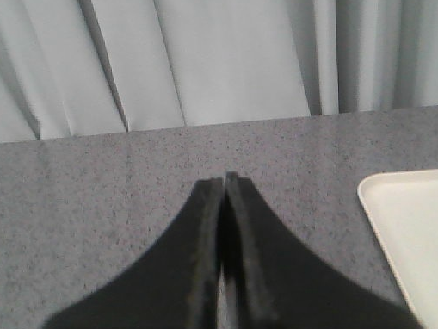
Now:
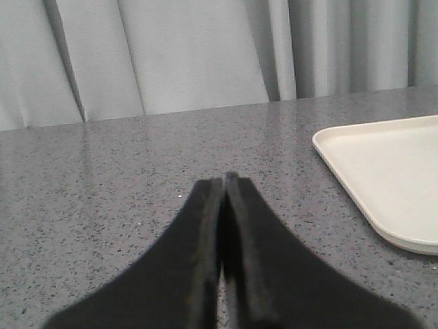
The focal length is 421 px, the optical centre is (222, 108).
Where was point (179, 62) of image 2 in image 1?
[219, 75]
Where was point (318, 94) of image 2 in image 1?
[361, 108]
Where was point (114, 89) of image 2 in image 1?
[155, 101]
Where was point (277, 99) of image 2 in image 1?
[318, 112]
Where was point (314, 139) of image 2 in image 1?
[358, 189]
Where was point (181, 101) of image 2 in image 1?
[220, 112]
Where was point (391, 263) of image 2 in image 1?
out of view
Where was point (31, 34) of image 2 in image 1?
[74, 50]
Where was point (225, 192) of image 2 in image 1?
on the gripper
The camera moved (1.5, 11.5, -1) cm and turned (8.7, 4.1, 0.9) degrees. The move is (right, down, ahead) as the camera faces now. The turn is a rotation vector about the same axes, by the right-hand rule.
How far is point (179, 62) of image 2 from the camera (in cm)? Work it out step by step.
In image 1: (219, 75)
Lens distortion: small
With the camera's turn undone = (219, 75) rotated by (-8.7, -4.1, -0.9) degrees = (189, 139)
Parallax in y = 139 − 62 = 77 px
Pixels from centre = 139 − 108 = 31 px
Depth = (focal length × move down − pixels from centre × move ahead) / parallax = (421 × 11.5 − 31 × (-1)) / 77 = (4841.5 − (-31)) / 77 = 4872.5 / 77 = 63.3 cm
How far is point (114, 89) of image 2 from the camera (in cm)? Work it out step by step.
In image 1: (155, 101)
Lens distortion: small
With the camera's turn undone = (155, 101) rotated by (-8.7, -4.1, -0.9) degrees = (123, 167)
Parallax in y = 167 − 89 = 78 px
Pixels from centre = 167 − 108 = 59 px
Depth = (focal length × move down − pixels from centre × move ahead) / parallax = (421 × 11.5 − 59 × (-1)) / 78 = (4841.5 − (-59)) / 78 = 4900.5 / 78 = 62.8 cm
